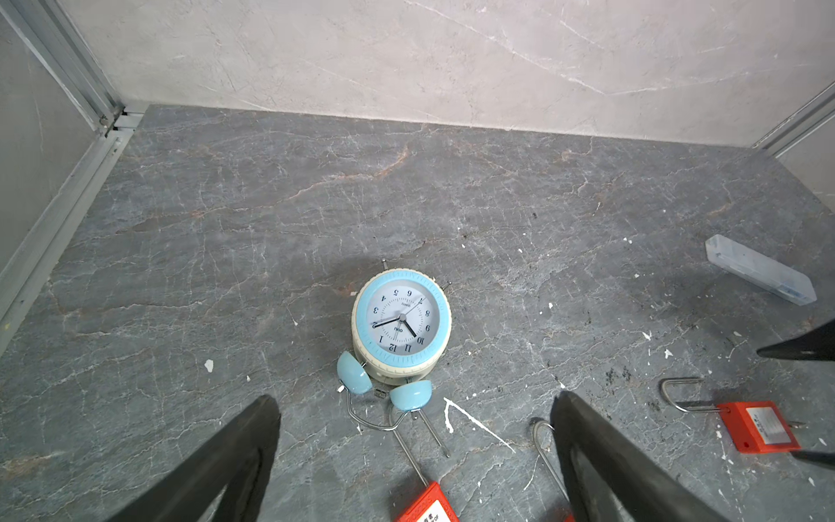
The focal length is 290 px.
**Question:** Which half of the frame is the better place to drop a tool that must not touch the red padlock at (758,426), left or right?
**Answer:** left

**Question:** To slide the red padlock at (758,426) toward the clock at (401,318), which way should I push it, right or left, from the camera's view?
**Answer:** left

